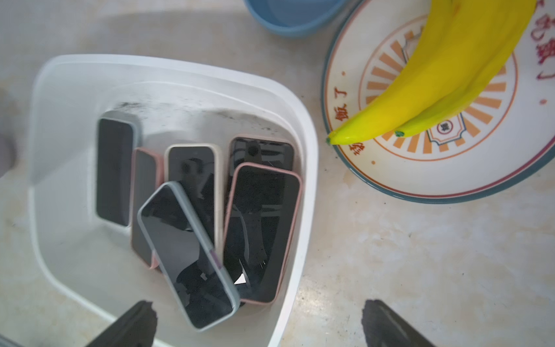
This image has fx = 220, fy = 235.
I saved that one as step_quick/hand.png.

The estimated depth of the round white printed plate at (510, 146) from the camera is 0.207 m.
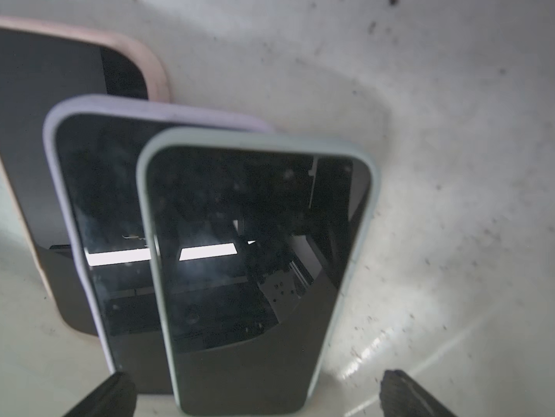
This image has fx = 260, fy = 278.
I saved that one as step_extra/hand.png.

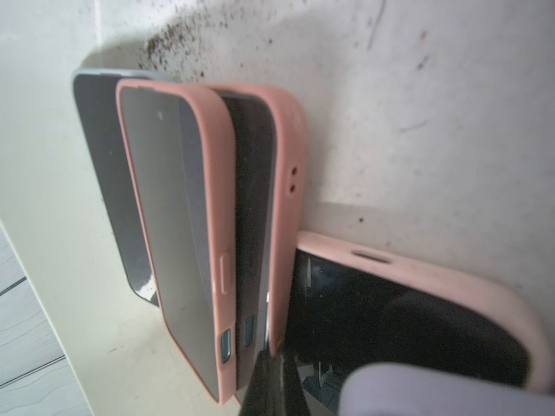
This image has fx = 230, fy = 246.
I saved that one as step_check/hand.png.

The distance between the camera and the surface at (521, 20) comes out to 0.044 m.
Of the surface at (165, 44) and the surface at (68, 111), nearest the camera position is the surface at (165, 44).
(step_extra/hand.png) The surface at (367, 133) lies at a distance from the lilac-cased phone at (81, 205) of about 0.102 m.
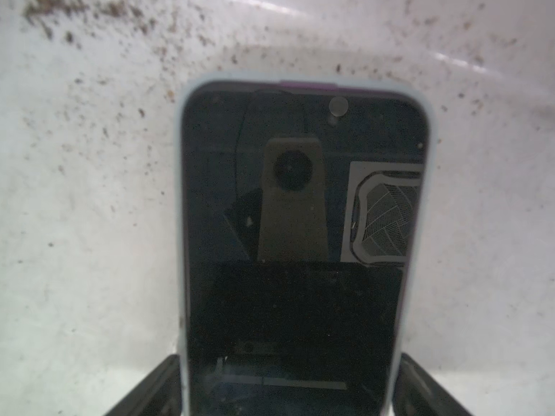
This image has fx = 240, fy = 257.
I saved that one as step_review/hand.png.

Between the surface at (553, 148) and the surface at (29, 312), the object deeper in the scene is the surface at (29, 312).
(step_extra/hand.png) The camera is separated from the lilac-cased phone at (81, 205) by 0.089 m.
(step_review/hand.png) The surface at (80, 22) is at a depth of 0.074 m.
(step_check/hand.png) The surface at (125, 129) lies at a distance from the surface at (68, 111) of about 0.058 m.
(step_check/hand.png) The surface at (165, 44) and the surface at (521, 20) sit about 0.120 m from each other.
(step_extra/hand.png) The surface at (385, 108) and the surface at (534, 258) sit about 0.069 m from each other.
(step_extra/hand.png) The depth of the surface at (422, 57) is 0.078 m.
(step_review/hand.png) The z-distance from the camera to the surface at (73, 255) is 0.086 m.
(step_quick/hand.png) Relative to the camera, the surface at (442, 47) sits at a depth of 0.171 m.
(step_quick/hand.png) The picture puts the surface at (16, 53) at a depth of 0.358 m.
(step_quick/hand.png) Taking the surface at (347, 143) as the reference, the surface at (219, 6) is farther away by 0.074 m.
